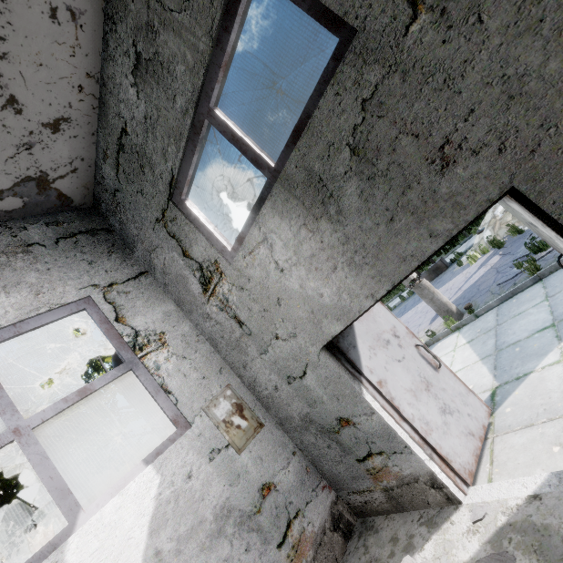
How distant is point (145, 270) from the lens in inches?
205

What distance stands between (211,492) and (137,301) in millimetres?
2970

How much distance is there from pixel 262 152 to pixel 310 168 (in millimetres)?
676

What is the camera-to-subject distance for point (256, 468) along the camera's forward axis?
4.04 meters

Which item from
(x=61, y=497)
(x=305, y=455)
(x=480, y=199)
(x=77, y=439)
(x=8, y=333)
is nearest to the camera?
(x=480, y=199)

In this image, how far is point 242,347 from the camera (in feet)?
14.4

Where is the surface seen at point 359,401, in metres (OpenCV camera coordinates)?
(0.92, 1.42, 3.43)

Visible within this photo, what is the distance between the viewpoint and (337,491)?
4304 mm

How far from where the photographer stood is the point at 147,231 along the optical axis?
4.77 m

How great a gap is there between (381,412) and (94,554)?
3257 mm

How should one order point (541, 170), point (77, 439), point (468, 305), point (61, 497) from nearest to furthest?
point (541, 170) → point (61, 497) → point (468, 305) → point (77, 439)

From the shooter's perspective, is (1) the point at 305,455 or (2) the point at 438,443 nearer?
(2) the point at 438,443

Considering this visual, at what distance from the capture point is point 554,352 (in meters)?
4.05

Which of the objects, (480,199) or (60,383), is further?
(60,383)

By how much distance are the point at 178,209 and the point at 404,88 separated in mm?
3107

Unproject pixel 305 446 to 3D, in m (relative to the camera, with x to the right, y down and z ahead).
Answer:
(0.36, 2.48, 4.36)

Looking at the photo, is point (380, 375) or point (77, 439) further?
point (77, 439)

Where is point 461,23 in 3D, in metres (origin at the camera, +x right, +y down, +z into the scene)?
(1.14, -1.63, 1.84)

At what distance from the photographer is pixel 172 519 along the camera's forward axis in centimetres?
331

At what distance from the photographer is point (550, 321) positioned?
15.4 ft

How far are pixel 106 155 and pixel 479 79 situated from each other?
497 cm

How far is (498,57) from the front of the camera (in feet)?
5.89

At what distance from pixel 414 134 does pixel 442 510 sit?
3903 mm
